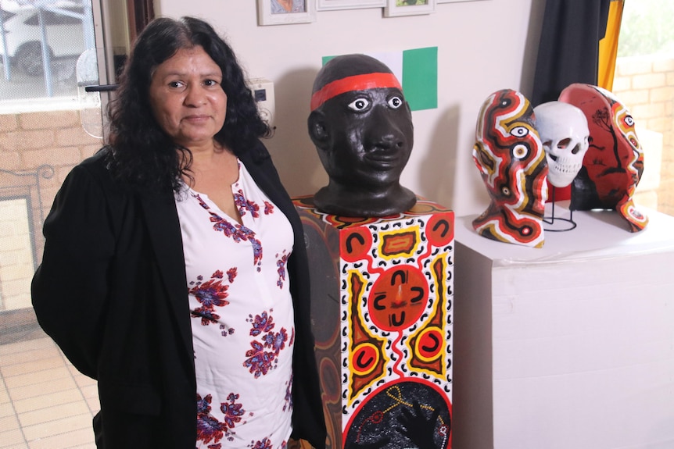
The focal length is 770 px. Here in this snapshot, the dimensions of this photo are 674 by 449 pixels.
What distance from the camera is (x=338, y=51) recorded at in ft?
6.89

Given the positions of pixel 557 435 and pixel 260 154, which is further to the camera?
pixel 557 435

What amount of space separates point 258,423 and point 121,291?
36 centimetres

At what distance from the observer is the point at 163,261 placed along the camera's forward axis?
4.35 ft

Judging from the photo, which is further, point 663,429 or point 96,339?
point 663,429

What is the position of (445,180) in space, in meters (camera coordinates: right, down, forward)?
(0.33, -0.13, 2.35)

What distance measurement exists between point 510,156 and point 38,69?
1.20 m

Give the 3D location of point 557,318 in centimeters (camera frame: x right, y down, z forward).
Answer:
(55, 23, 193)

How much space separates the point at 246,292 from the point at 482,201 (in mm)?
1216

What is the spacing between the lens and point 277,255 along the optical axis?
148 centimetres

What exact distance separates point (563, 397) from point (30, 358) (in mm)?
1400

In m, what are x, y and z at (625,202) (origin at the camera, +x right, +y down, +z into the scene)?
(0.79, -0.06, 2.13)

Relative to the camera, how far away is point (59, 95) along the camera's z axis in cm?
197

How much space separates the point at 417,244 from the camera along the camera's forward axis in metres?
1.81

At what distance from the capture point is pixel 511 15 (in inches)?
91.4

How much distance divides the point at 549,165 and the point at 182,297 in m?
1.08

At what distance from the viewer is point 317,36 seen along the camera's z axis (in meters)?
2.07

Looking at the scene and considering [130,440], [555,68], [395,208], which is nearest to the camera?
[130,440]

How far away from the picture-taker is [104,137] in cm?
189

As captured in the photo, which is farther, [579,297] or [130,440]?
[579,297]

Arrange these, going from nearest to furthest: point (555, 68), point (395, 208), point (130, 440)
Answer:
1. point (130, 440)
2. point (395, 208)
3. point (555, 68)

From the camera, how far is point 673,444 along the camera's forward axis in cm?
210

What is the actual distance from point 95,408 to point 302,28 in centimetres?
119
